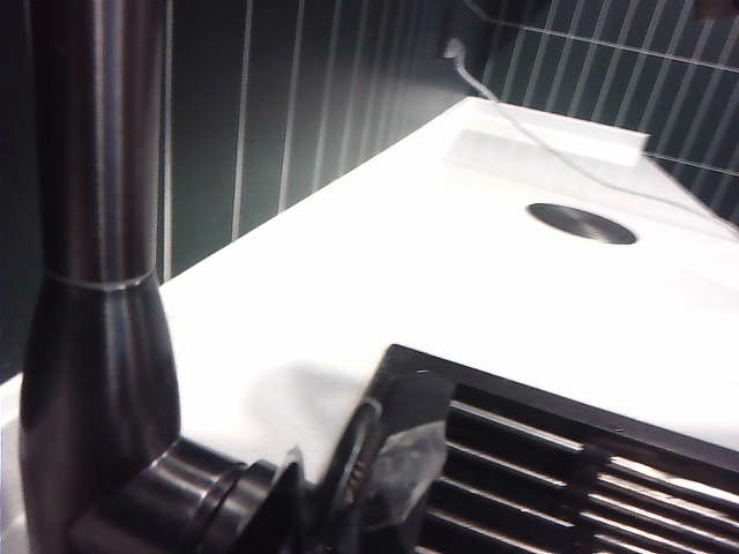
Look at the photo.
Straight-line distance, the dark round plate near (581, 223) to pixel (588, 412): 20.3 inches.
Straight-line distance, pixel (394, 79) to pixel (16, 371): 25.9 inches.
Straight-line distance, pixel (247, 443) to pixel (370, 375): 4.0 inches.
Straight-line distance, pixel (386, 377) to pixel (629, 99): 65.4 inches.
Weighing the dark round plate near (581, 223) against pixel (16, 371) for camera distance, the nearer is pixel (16, 371).
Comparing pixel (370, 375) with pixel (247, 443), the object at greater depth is pixel (370, 375).
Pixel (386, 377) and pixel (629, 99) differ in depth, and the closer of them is pixel (386, 377).
